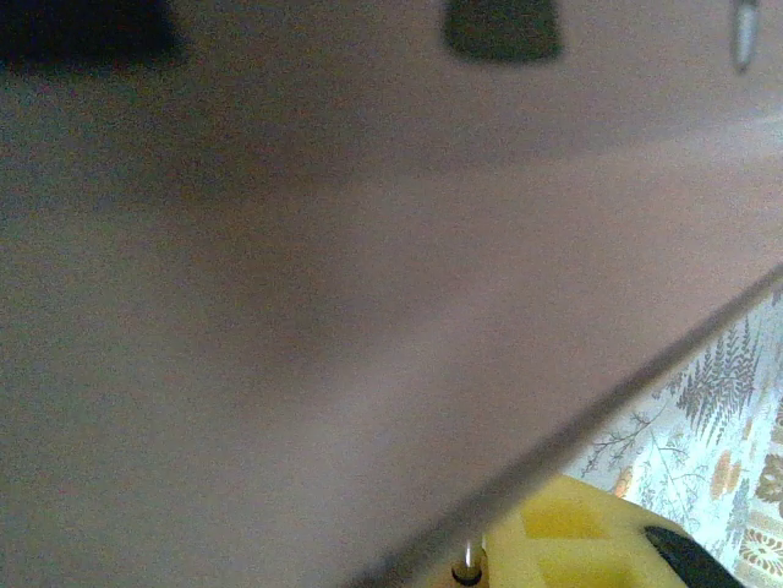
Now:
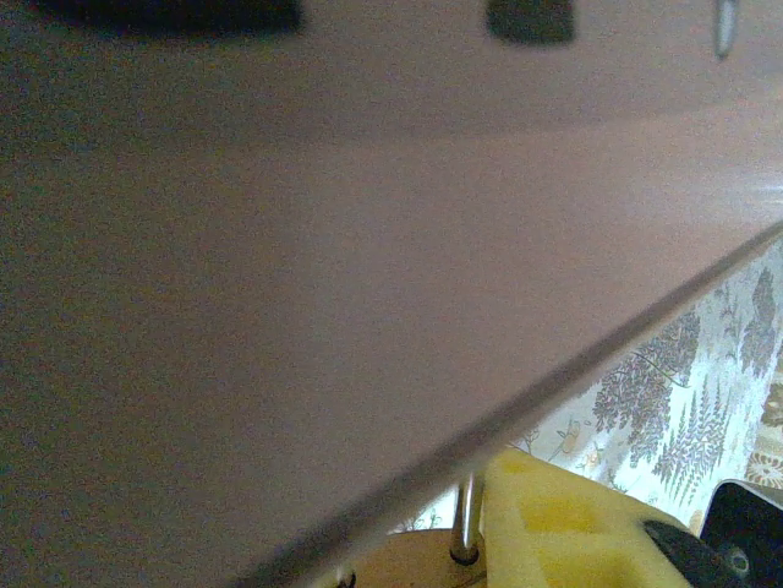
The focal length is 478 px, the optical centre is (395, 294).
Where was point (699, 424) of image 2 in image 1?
[726, 358]
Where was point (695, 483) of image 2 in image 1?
[723, 421]
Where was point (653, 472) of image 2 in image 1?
[678, 405]
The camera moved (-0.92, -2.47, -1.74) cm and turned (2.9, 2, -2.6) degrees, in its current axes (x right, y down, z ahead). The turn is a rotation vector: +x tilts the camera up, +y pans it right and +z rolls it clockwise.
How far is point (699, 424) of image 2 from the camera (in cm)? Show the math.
Same point in image 1: (726, 358)
Lens distortion: small
Corrected for the turn = (726, 358) rotated by (-2.9, -2, 2.6) degrees = (701, 395)
Disparity in y = 395 - 424 = -29 px
Pixels from centre = 395 - 294 = 101 px
Depth = (focal length × move down - pixels from centre × move ahead) / disparity = (478 × (-2.47) - 101 × (-1.74)) / (-29) = (-1180.66 - (-175.74)) / (-29) = -1004.92 / (-29) = 34.7 cm
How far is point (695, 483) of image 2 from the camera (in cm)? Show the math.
Same point in image 1: (723, 421)
Lens distortion: small
Corrected for the turn = (723, 421) rotated by (-2.9, -2, 2.6) degrees = (697, 458)
Disparity in y = 458 - 483 = -25 px
Pixels from centre = 458 - 294 = 164 px
Depth = (focal length × move down - pixels from centre × move ahead) / disparity = (478 × (-2.47) - 164 × (-1.74)) / (-25) = (-1180.66 - (-285.36)) / (-25) = -895.3 / (-25) = 35.8 cm
